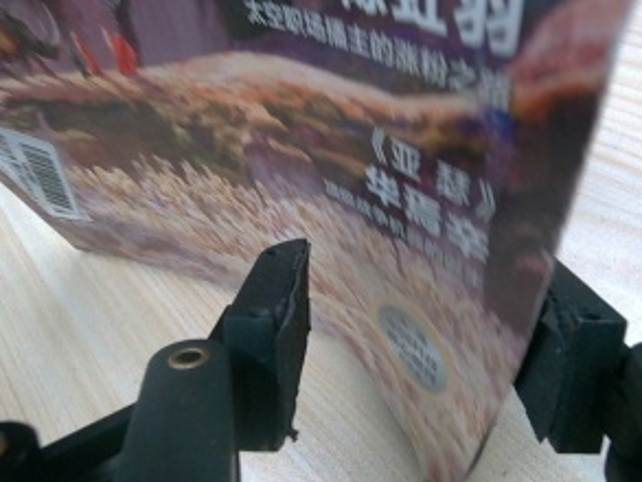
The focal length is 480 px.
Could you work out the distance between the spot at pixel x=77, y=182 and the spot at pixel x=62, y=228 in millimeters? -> The actual distance between the spot at pixel x=77, y=182 and the spot at pixel x=62, y=228 is close to 47 mm.
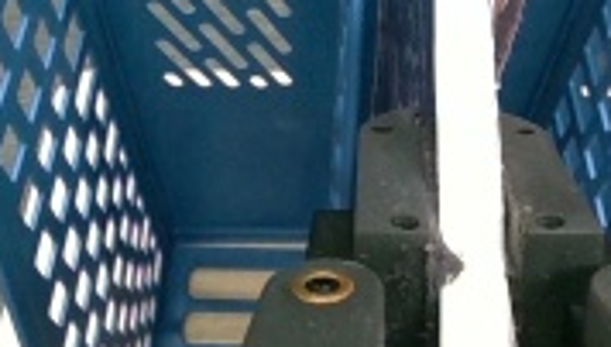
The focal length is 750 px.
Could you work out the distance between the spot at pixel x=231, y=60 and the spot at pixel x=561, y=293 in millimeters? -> The actual distance between the spot at pixel x=231, y=60 and the spot at pixel x=561, y=293 is close to 218 mm.
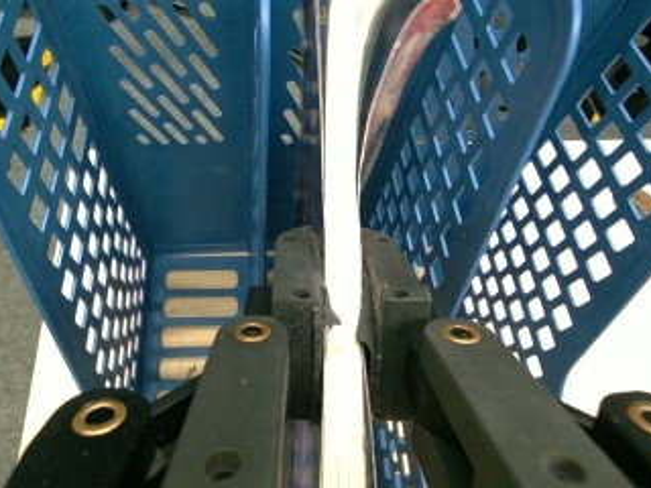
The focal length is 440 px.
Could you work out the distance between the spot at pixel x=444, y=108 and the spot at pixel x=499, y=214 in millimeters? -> The actual distance between the spot at pixel x=444, y=108 and the spot at pixel x=499, y=214 is close to 61 mm.
